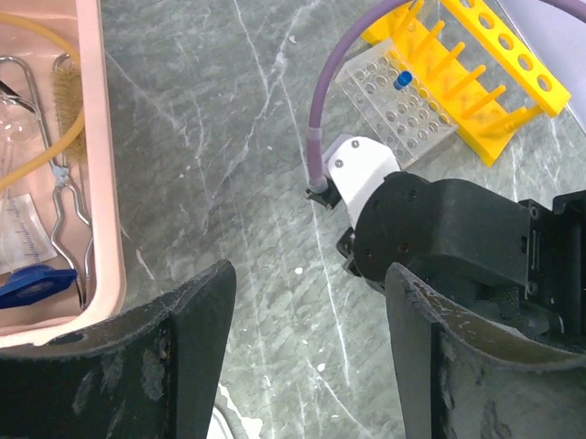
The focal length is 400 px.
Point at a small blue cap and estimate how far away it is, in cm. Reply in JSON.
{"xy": [37, 283], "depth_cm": 30.1}
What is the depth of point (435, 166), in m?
0.477
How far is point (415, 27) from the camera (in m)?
0.501
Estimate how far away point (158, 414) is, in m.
0.083
